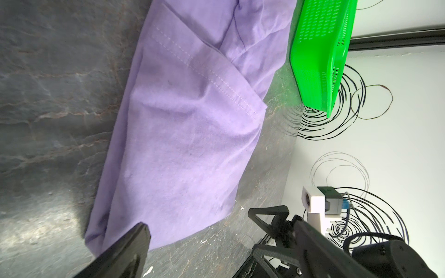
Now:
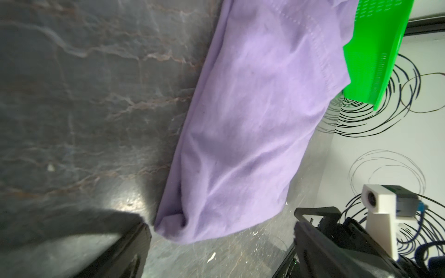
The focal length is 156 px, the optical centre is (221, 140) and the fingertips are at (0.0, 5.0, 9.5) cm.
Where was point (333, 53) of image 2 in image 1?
[243, 91]
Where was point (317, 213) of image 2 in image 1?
[267, 212]
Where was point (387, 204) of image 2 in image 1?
[318, 204]
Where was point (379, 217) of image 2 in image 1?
[313, 216]
